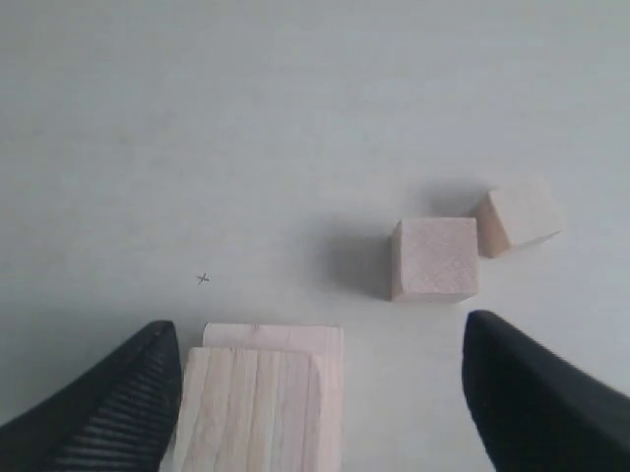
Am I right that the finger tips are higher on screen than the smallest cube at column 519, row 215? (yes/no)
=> no
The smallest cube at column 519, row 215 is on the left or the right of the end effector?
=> right
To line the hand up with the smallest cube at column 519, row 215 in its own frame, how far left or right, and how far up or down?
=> 13.9cm to the right, 4.0cm down
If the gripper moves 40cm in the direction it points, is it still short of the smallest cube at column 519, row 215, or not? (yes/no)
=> no
